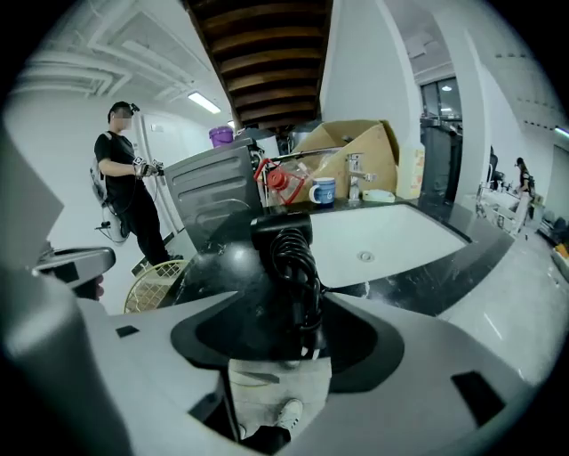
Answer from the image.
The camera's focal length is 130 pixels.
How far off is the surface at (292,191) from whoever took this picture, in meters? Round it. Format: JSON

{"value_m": 0.50}

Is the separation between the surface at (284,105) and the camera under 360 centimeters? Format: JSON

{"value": true}

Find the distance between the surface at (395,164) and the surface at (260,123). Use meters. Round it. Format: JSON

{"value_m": 2.32}

